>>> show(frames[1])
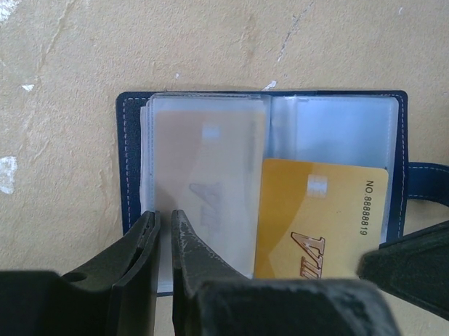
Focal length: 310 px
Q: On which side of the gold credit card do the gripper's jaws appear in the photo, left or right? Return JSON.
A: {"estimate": "left"}
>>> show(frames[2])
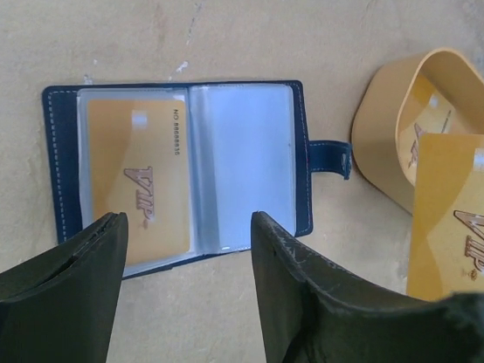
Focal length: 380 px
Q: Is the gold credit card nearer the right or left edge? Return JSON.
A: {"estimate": "left"}
